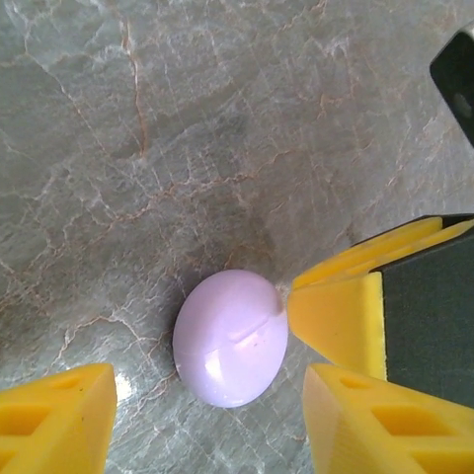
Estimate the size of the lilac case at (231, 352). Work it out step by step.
Real span ≈ 4.7 cm
Edge pixels: (231, 270), (231, 407)
Apparent span = 407 - 270 = 137 px
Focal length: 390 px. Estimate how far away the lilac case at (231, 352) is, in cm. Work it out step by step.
Distance from the camera = focal length × real span / apparent span = 390 × 4.7 / 137 = 13.4 cm
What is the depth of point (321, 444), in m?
0.079
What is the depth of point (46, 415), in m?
0.069
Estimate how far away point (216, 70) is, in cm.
14.9
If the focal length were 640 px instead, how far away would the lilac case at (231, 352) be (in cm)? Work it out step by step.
Distance from the camera = focal length × real span / apparent span = 640 × 4.7 / 137 = 22.0 cm
